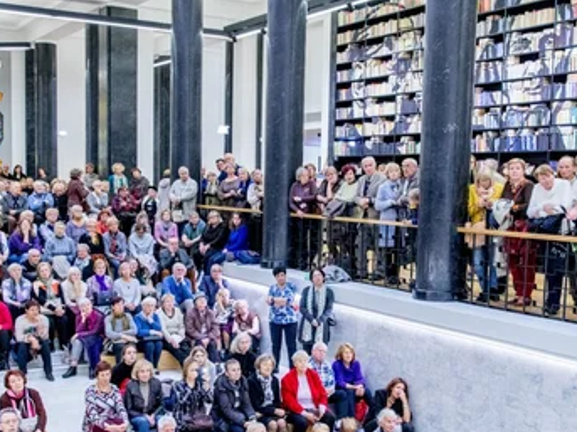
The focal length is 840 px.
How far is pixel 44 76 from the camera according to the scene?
62.2 ft

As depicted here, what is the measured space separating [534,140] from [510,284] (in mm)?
3028

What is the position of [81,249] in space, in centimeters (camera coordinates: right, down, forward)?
(-239, 39, 970)

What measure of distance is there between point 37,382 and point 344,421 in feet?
10.4

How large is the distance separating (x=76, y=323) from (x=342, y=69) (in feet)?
22.5

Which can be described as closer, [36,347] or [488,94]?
[36,347]

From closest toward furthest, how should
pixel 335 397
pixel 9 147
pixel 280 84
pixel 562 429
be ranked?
pixel 562 429
pixel 335 397
pixel 280 84
pixel 9 147

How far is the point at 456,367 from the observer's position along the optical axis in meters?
7.12

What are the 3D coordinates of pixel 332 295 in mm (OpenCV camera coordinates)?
(450, 815, 8558)

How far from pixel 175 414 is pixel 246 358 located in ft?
4.41

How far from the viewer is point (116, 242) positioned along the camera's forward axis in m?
10.3

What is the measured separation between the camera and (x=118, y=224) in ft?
34.9

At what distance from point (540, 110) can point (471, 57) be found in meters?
2.68

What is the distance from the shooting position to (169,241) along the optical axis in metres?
10.6

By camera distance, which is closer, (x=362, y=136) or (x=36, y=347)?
(x=36, y=347)

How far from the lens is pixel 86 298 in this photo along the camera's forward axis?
8.53 meters

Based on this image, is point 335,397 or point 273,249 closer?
point 335,397

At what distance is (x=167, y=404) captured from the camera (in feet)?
23.9

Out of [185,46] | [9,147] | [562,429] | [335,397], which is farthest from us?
[9,147]

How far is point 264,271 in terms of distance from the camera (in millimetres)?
10241

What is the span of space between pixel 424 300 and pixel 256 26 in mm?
8612

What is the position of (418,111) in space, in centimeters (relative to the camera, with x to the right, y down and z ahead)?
(185, -148, 1201)

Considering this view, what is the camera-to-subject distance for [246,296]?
9.99 metres
